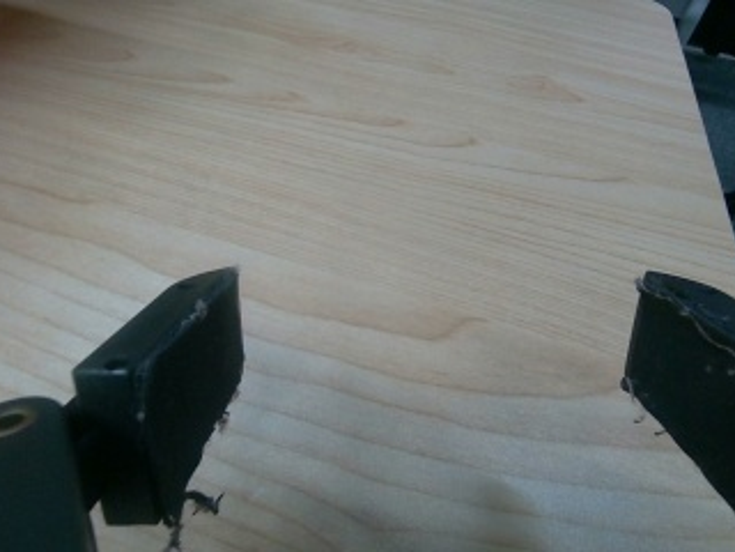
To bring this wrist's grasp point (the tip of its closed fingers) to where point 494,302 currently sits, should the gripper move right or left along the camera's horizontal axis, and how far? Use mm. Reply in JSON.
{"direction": "right", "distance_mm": 28}

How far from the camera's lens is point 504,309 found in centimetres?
15.6

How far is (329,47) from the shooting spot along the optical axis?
0.861 feet

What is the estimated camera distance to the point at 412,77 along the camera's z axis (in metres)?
0.249

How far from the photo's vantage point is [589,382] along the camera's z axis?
5.54 inches

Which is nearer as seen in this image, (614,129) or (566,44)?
(614,129)

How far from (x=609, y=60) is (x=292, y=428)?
0.281 meters

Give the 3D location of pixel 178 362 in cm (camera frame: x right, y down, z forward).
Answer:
(-2.7, 1.2, 7.2)

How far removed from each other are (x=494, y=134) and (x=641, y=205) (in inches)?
2.70

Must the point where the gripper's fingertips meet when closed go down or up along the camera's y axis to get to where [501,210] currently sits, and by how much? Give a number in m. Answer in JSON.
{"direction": "up", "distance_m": 0.031}

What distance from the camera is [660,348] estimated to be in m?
0.084

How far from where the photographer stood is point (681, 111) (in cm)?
25.4

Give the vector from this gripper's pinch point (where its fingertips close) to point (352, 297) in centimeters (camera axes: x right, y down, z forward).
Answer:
(-1.7, 0.0, 4.2)

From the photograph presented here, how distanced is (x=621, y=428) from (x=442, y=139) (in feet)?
0.444

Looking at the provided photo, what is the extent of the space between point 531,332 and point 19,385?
5.49 inches

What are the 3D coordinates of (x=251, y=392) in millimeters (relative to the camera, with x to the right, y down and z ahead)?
(-30, 30, 131)

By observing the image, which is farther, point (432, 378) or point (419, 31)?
point (419, 31)

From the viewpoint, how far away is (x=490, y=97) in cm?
24.3

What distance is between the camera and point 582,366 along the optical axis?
0.144 metres

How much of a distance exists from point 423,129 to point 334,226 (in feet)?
0.246

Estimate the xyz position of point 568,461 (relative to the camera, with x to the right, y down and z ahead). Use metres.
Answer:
(0.051, 0.047, 0.125)

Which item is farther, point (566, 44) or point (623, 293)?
point (566, 44)

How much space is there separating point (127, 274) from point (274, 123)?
94 mm

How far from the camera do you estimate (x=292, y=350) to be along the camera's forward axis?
140 mm

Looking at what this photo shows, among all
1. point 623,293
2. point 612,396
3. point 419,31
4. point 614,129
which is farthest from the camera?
point 419,31

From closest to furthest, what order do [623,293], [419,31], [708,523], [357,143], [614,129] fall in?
[708,523] < [623,293] < [357,143] < [614,129] < [419,31]

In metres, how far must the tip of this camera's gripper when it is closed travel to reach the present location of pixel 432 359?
0.035
